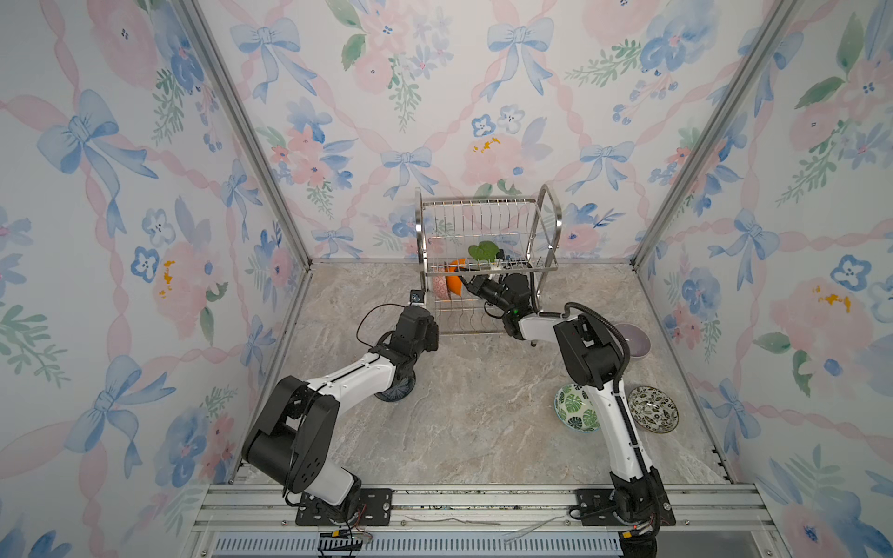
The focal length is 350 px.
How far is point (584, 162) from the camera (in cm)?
98.9
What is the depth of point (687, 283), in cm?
102.2
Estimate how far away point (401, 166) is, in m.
1.002
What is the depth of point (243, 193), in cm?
91.6
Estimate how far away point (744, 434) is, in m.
0.812
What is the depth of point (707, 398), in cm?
93.0
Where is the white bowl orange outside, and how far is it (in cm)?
(454, 283), 99.6 cm
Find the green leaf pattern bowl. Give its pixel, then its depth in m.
(572, 405), 0.896 m
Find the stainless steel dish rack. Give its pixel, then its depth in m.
(457, 241), 1.208 m
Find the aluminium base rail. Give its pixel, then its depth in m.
(724, 509), 0.770 m
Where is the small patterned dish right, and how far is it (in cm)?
(652, 409), 88.4 cm
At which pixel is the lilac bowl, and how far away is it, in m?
(639, 344), 0.969 m
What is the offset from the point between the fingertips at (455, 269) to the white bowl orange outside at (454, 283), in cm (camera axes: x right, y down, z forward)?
-0.3, 4.1, -0.1
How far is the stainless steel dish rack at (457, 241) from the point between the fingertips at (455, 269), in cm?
23.9
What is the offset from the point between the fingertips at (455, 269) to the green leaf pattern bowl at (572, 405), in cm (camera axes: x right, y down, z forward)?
30.1, 36.0, -10.0
